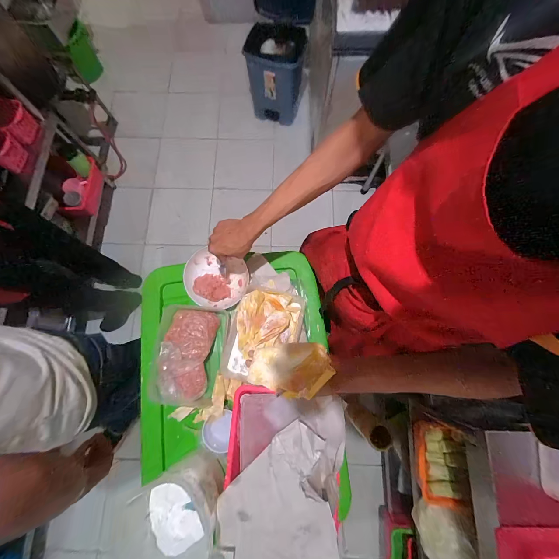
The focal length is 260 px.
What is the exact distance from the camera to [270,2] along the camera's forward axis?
1.54 metres

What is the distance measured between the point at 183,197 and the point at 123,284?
73.3cm

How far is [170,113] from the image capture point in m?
1.96

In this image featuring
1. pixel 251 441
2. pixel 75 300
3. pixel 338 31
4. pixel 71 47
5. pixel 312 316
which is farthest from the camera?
pixel 71 47

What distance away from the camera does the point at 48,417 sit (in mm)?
516

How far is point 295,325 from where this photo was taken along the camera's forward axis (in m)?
0.70

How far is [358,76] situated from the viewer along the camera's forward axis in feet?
1.15

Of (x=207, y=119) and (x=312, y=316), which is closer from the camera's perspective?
(x=312, y=316)

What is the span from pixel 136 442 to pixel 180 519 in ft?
3.90

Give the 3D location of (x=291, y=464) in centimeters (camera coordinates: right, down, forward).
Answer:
(2.4, 35.4, 49.0)

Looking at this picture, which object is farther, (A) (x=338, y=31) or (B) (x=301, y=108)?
(B) (x=301, y=108)

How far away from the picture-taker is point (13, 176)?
117.3 centimetres

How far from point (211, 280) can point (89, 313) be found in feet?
3.87

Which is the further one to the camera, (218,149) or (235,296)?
(218,149)

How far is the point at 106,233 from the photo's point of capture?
5.364 ft

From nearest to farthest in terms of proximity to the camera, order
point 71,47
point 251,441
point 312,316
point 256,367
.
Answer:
1. point 256,367
2. point 251,441
3. point 312,316
4. point 71,47

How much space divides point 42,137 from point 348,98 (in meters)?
1.43

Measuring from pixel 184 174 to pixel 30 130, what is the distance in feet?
2.72

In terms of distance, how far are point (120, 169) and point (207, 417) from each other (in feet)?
5.86

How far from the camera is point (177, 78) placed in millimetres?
1946

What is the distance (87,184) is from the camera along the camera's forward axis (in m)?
1.47

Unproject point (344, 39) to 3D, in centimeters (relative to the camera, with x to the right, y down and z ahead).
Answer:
(22.9, -85.2, 90.9)

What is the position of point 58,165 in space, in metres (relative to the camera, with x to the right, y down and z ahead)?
(-1.137, -0.584, 1.319)
